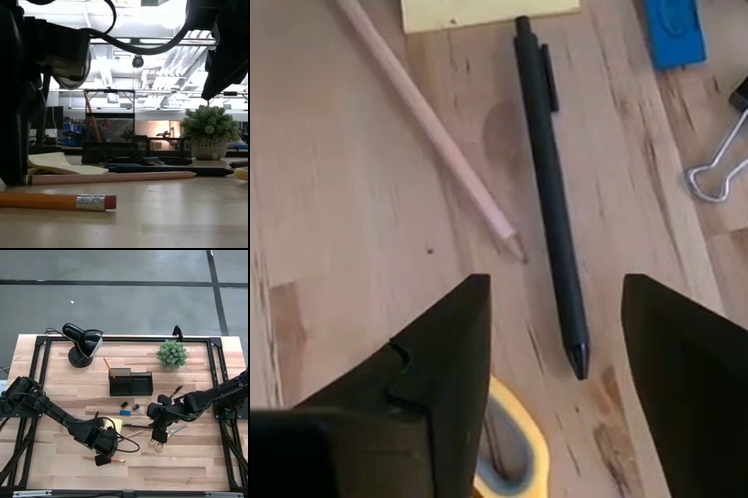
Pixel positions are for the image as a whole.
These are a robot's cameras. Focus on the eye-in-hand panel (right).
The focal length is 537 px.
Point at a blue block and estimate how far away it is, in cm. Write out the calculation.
Position in the image: (672, 12)
Edge pixels: (645, 17), (697, 7)
Size in the image = √((697 - 645)² + (17 - 7)²) = 53 px
True size ≈ 2.1 cm
Depth = focal length × true size / size in the image = 537 × 2.1 / 53 = 21.3 cm
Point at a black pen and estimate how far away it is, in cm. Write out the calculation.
Position in the image: (550, 187)
Edge pixels: (526, 17), (585, 379)
Size in the image = √((585 - 526)² + (379 - 17)²) = 367 px
True size ≈ 14.5 cm
Depth = focal length × true size / size in the image = 537 × 14.5 / 367 = 21.2 cm
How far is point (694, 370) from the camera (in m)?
0.073
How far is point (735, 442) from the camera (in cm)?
6.3
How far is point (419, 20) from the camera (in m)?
0.234
